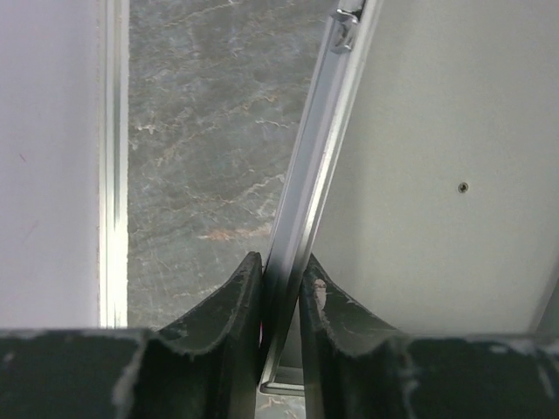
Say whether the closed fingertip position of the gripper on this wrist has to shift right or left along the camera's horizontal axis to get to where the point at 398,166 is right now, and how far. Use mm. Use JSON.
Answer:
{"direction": "right", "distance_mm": 55}

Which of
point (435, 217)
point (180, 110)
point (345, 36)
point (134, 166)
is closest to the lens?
point (345, 36)

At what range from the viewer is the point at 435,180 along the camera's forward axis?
7.04 inches

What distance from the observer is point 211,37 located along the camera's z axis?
0.335 meters

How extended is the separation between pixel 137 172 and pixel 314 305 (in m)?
0.328

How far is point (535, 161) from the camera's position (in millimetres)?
183

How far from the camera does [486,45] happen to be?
16.7 cm

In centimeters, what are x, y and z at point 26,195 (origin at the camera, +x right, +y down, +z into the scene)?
(-24.5, -1.4, 36.7)

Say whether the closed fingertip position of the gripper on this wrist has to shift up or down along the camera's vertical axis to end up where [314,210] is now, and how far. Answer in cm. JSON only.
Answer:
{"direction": "up", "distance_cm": 1.9}

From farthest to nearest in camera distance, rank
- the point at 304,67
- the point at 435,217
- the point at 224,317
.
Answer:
the point at 304,67 > the point at 435,217 > the point at 224,317

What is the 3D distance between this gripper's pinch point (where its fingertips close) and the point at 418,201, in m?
0.077

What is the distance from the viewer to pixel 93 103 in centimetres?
41.0

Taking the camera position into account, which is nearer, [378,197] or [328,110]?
[328,110]

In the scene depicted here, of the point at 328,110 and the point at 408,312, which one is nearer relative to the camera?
the point at 328,110

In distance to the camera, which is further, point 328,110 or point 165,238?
point 165,238

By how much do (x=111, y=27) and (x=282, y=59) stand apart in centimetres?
19.0

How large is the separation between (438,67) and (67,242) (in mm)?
405

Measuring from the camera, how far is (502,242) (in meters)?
0.192

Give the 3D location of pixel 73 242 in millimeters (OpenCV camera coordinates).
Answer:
(-229, 37, 422)

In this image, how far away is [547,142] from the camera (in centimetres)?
18.2

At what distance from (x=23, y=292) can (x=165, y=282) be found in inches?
5.52

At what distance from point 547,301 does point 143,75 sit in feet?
1.205

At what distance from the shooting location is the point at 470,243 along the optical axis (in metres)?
0.189

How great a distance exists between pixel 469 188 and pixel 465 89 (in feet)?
0.155

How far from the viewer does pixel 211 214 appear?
1.158ft

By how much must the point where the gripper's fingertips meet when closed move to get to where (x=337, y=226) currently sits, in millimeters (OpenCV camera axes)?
(27, -11, 28)

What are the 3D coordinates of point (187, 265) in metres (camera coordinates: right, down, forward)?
(-0.089, 0.055, 0.367)
